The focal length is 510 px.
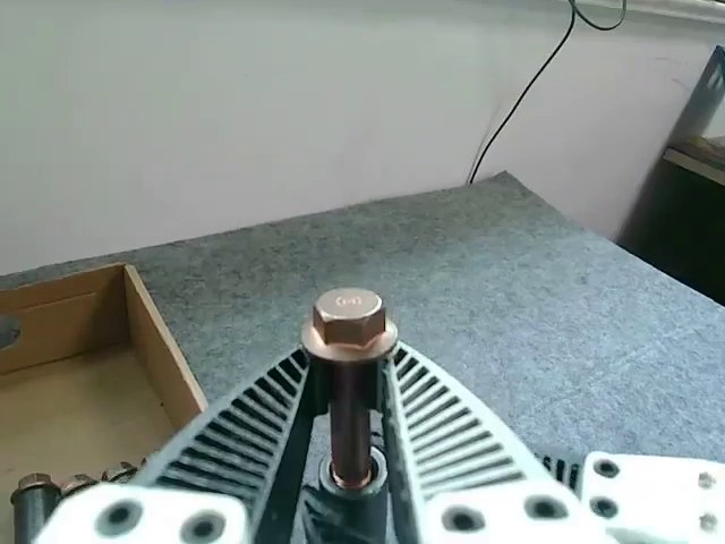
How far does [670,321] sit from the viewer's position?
504 millimetres

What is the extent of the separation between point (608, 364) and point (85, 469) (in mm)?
393

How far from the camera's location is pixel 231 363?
0.36 m

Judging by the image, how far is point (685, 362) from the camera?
455 mm

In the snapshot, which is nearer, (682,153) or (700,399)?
(700,399)

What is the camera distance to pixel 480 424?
0.09 meters

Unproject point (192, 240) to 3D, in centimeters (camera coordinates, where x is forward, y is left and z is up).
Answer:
(46.9, 15.5, 2.9)

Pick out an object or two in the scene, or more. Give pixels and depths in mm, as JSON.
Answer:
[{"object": "bolt", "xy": [348, 322], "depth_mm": 115}]

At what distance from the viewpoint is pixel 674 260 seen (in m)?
1.22

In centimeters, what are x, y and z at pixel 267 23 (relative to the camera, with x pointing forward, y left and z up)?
(40.0, 7.3, 19.4)

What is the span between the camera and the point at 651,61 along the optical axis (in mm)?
796

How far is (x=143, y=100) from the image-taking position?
14.84 inches

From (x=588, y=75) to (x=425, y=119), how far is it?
0.986 feet

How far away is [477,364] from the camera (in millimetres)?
406

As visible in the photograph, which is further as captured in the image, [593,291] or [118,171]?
[593,291]

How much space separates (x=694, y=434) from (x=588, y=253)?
0.834 ft

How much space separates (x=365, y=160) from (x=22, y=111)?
31.1 centimetres

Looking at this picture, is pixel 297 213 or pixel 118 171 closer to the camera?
pixel 118 171
